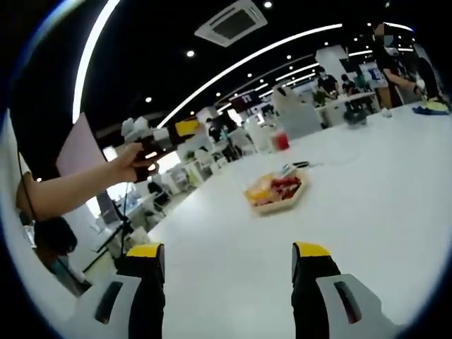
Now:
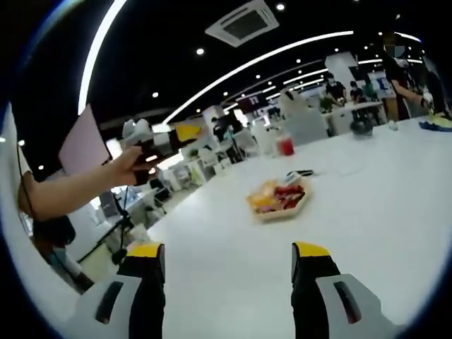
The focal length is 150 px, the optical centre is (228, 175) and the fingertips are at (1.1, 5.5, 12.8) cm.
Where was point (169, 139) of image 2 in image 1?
[169, 134]
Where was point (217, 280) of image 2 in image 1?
[218, 276]
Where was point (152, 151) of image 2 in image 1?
[152, 146]
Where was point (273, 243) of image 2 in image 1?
[272, 235]
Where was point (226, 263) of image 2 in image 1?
[226, 259]
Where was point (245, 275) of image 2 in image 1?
[245, 269]
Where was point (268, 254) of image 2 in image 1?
[267, 246]
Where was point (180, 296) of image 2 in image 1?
[182, 296]
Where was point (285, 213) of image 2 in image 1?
[283, 204]
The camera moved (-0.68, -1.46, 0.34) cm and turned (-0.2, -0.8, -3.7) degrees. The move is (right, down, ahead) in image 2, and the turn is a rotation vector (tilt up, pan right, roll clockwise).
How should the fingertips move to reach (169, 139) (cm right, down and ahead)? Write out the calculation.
Match in image 1: (169, 134)
Lens distortion: small
Corrected for the turn = (169, 134) rotated by (0.2, 0.8, 3.7) degrees = (174, 130)
Disparity in y = 130 - 139 = -9 px, too small to triangulate
Depth by eye ≈ 28.3 cm
Right of the camera ≈ -12.0 cm
Down from the camera ≈ -7.3 cm
From the fingertips = (right, down, depth) - fingertips = (-12.0, -7.3, 28.3) - (1.1, 5.5, 12.8) = (-13.1, -12.8, 15.5) cm
Is that point where the fingertips would close? no
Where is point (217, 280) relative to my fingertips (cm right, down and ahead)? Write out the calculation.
Match in image 1: (218, 276)
Lens distortion: too large to triangulate
Depth by eye ≈ 25.5 cm
Right of the camera ≈ -2.3 cm
Down from the camera ≈ 21.7 cm
From the fingertips = (right, down, depth) - fingertips = (-2.3, 21.7, 25.5) - (1.1, 5.5, 12.8) = (-3.4, 16.2, 12.7) cm
Is that point where the fingertips would close? no
